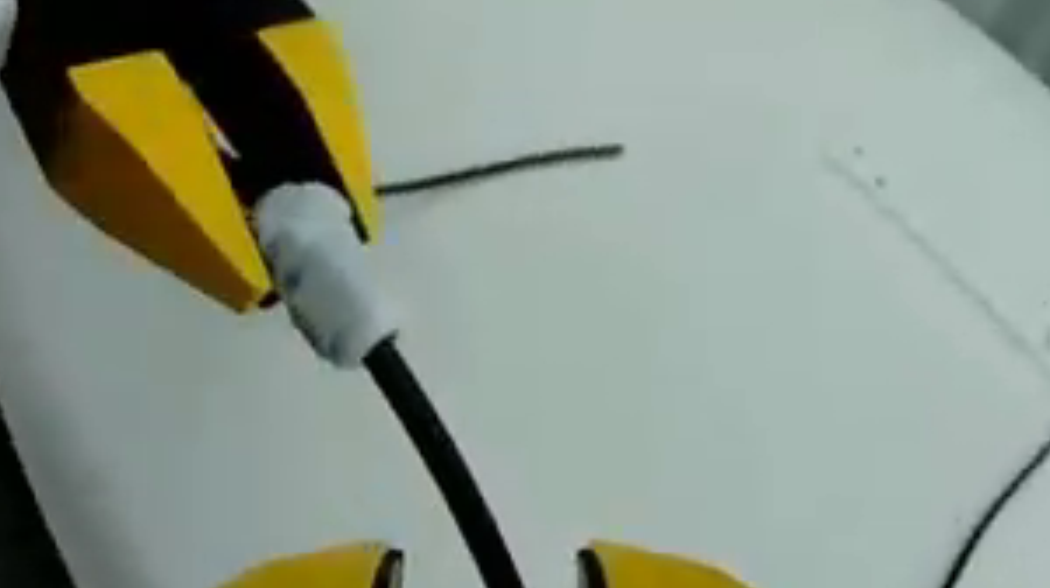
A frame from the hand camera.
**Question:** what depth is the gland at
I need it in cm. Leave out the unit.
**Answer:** 12.0

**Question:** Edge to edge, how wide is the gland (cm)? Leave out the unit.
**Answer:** 1.5

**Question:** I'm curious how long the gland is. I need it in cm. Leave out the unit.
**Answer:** 3.3

